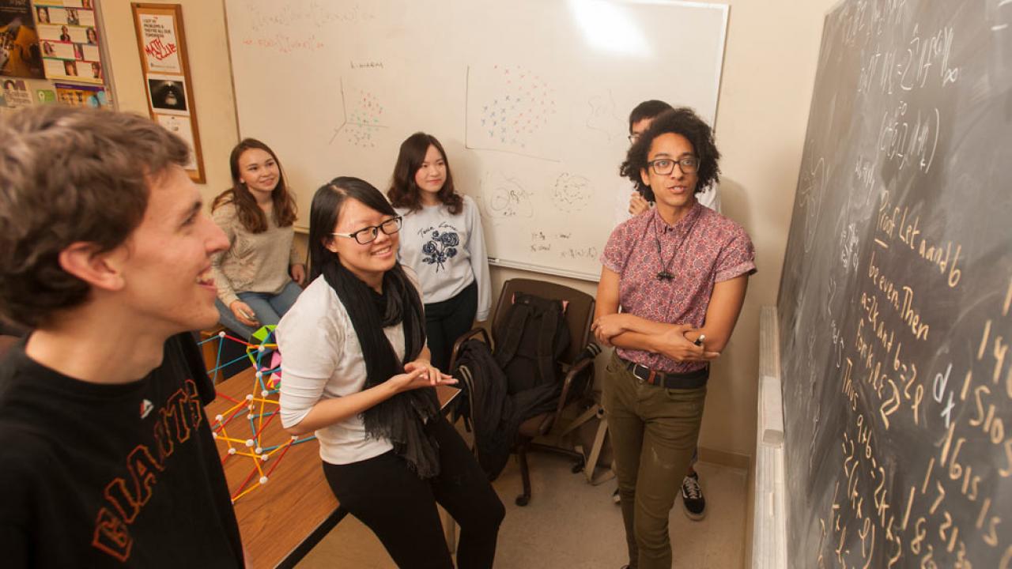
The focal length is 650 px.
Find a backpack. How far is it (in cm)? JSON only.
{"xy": [531, 342], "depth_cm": 245.1}
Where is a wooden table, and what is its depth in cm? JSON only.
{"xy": [286, 488], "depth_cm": 152.4}
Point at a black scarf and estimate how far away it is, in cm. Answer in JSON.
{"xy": [387, 364], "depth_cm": 146.8}
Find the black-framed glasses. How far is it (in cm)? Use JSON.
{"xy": [372, 231], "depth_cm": 142.4}
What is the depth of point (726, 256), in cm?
152.6
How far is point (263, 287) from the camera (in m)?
2.546
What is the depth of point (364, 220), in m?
1.420
